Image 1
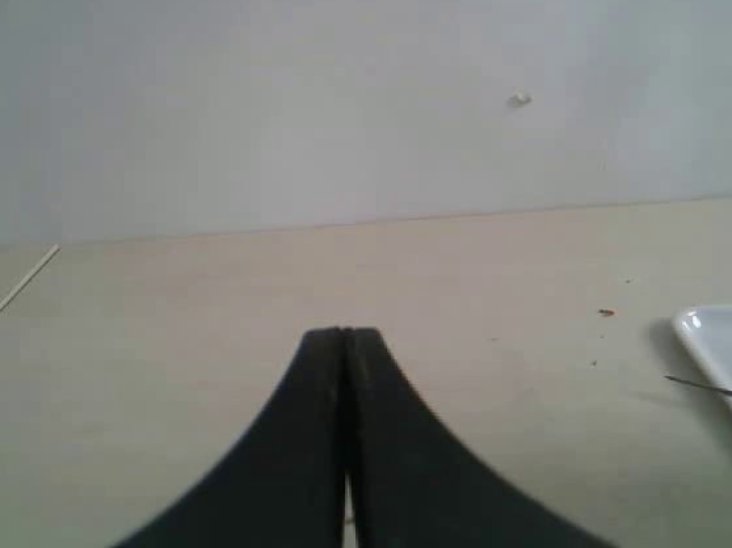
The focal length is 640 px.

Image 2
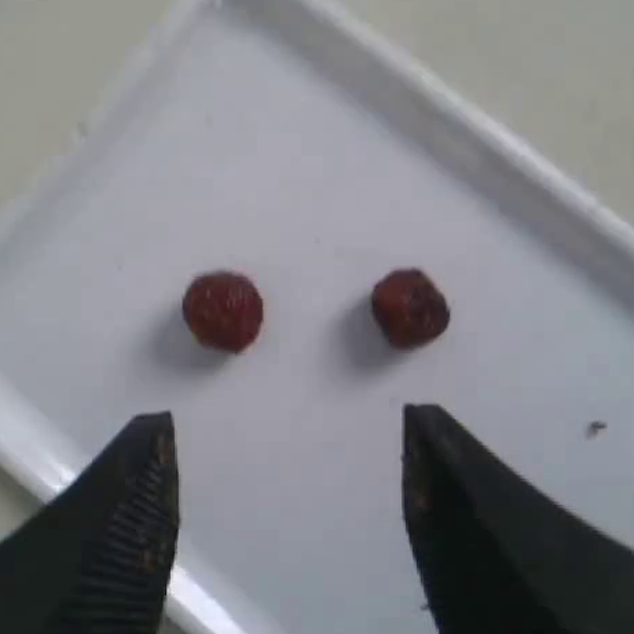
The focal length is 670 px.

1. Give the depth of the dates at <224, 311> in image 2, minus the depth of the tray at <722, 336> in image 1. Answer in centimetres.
-25.6 cm
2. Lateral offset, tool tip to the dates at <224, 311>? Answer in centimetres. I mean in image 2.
left 1.8 cm
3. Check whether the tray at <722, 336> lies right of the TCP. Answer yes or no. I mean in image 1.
yes
